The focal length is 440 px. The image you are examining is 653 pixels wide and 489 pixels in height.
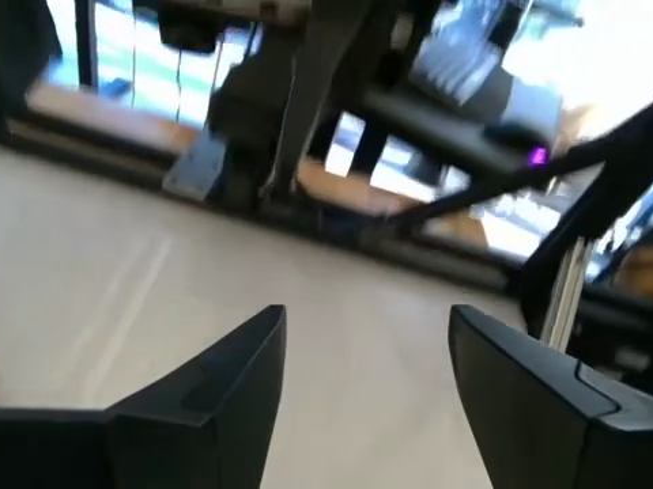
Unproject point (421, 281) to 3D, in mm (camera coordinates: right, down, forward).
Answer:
(115, 46, 542)

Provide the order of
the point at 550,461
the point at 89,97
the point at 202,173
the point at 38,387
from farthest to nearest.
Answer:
the point at 89,97 > the point at 202,173 > the point at 38,387 > the point at 550,461

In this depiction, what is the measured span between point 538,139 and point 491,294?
36.5 cm

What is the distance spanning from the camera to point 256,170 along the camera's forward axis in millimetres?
476

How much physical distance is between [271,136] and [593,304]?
18.70 inches

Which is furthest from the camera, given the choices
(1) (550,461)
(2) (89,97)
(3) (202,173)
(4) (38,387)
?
(2) (89,97)

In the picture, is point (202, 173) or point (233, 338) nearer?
point (233, 338)

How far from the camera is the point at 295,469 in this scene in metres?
0.33

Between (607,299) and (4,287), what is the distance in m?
0.69

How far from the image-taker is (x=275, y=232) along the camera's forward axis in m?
0.53

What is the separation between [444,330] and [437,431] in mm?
127

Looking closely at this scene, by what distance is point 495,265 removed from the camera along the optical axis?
58.6 centimetres

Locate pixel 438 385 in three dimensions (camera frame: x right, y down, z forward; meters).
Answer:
(0.109, 0.138, 0.431)

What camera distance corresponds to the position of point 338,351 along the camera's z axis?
424mm

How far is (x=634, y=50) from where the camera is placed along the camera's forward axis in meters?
2.52

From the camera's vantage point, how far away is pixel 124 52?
2.25 meters

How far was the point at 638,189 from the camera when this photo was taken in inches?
17.46

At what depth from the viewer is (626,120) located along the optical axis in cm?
42.8

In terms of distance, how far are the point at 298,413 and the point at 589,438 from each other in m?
0.33

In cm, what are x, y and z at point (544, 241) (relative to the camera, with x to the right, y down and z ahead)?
(25.4, -0.4, 51.8)

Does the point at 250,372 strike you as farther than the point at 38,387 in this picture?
No

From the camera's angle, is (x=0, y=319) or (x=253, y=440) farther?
(x=0, y=319)

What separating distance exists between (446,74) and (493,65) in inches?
10.63
